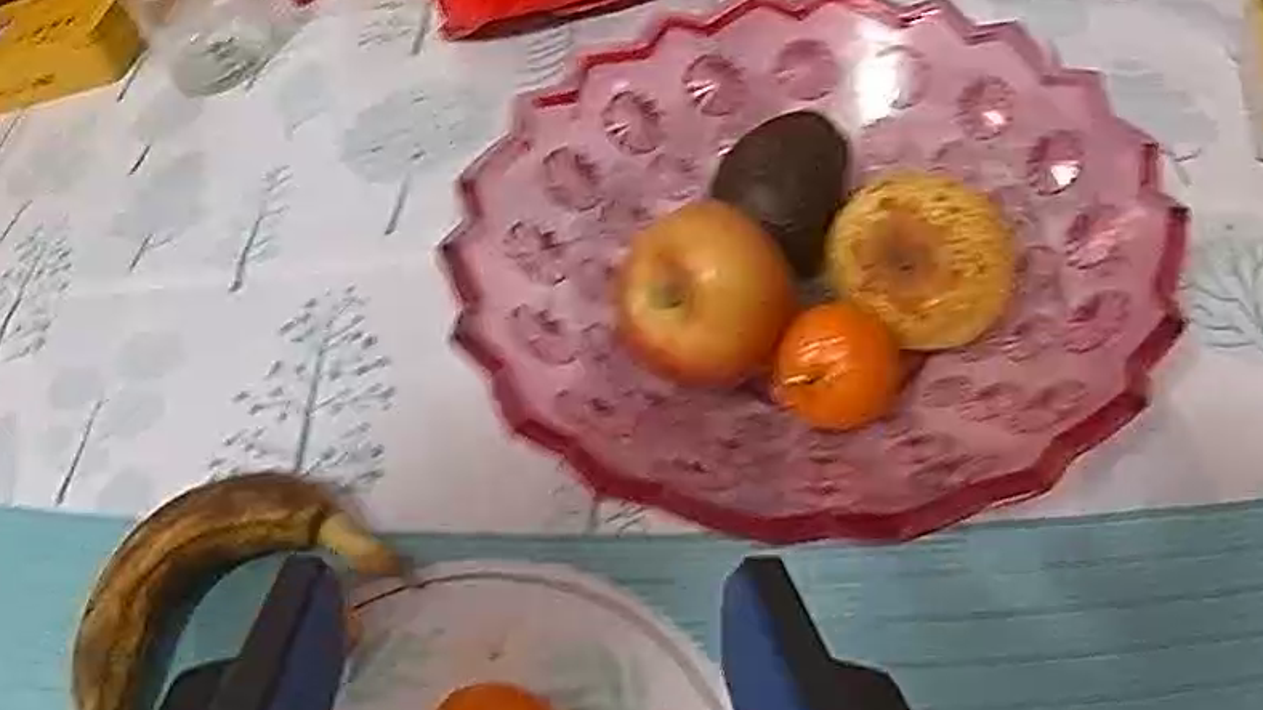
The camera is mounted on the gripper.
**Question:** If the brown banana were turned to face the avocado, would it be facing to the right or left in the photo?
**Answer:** right

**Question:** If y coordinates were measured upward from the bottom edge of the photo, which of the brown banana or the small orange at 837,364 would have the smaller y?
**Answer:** the brown banana

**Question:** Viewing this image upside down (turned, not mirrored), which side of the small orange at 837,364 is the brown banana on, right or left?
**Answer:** right

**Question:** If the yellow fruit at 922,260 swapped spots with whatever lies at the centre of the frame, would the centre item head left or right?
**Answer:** right

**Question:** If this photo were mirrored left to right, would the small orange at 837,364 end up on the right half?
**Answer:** no

